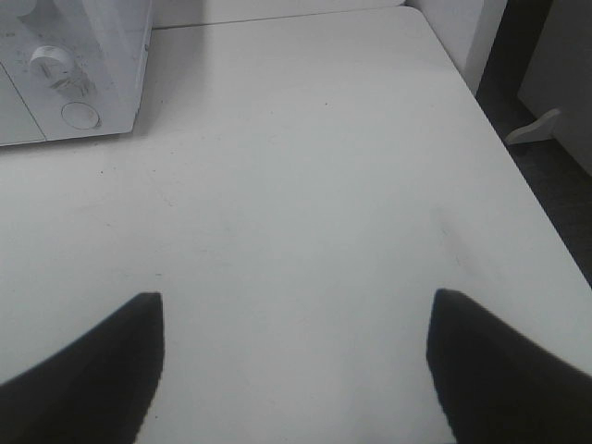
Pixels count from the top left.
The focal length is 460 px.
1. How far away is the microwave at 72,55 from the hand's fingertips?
0.411 meters
